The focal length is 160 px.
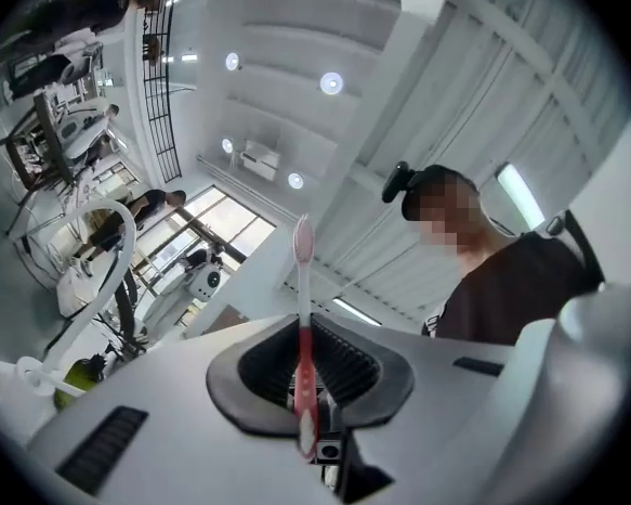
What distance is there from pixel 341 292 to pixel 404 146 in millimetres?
2684

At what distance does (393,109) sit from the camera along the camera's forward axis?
100.3 centimetres

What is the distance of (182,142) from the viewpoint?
4076 millimetres

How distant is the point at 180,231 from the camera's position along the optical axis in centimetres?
438.7

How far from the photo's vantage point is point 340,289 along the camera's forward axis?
3.050 metres

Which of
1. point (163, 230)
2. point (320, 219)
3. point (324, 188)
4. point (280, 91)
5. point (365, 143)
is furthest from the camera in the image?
point (163, 230)

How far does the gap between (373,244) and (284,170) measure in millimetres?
4611

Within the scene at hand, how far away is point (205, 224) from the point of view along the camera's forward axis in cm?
484.1

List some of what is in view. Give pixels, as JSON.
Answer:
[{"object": "handle", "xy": [304, 334]}]

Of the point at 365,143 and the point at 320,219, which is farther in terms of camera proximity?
the point at 320,219

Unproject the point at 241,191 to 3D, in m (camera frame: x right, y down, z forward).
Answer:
(-2.810, -2.323, 5.590)

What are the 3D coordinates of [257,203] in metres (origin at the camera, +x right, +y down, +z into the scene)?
(-2.186, -1.836, 5.680)

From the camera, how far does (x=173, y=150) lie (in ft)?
12.867

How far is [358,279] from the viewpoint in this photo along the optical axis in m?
2.863

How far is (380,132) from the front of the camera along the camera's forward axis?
1195mm

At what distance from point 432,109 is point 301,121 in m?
4.546

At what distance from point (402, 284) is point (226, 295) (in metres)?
3.964

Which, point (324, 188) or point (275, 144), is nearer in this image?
point (324, 188)
